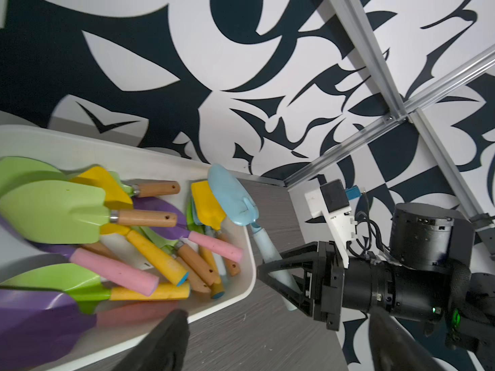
Looking from the camera, should the label 'the pink handle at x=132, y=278 is on the right of the purple blade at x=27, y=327' be rejected? Return JSON.

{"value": "no"}

From the camera's viewpoint, on which side of the purple blade is the pink handle not located: left or right? Return JSON.

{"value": "left"}

